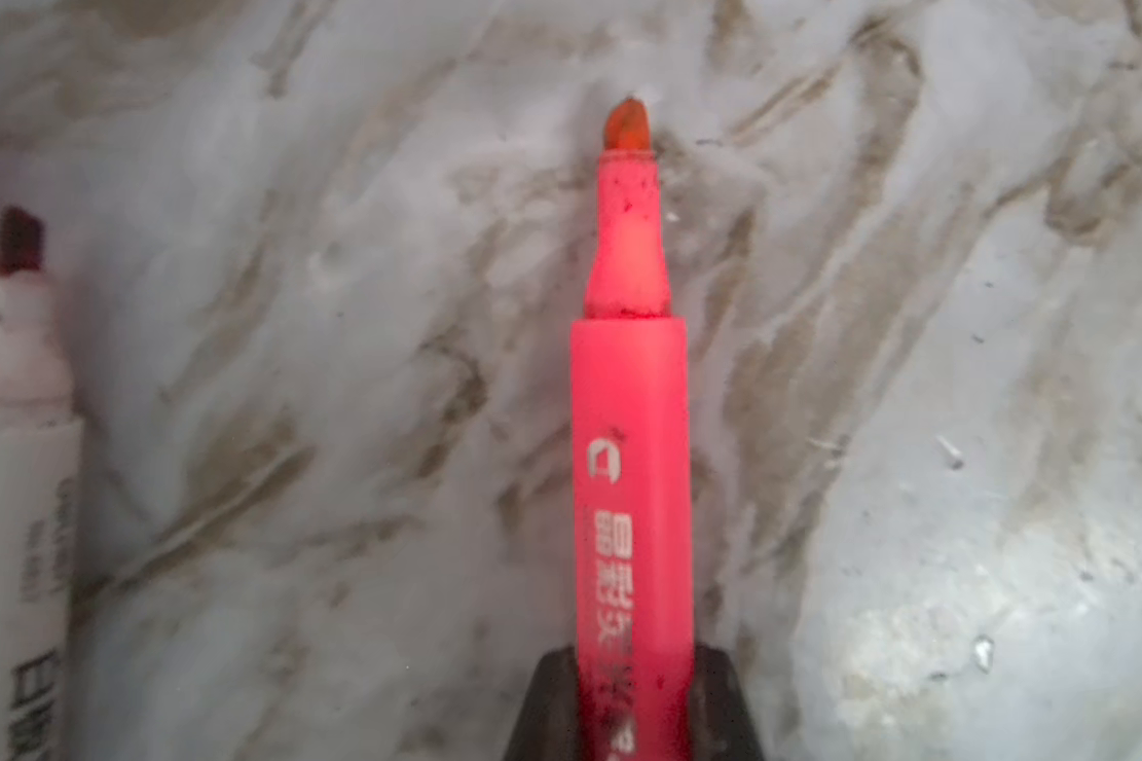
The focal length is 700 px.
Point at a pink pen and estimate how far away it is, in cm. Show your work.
Location: (632, 468)
Endpoints: (574, 497), (689, 495)
Size in pixels = √((689 − 574)² + (497 − 495)²) = 115 px
Physical size ≈ 1.4 cm
Depth = focal length × physical size ÷ size in pixels = 700 × 1.4 ÷ 115 = 8.5 cm
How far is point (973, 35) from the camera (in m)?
0.096
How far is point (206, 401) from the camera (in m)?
0.096
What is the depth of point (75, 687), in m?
0.098
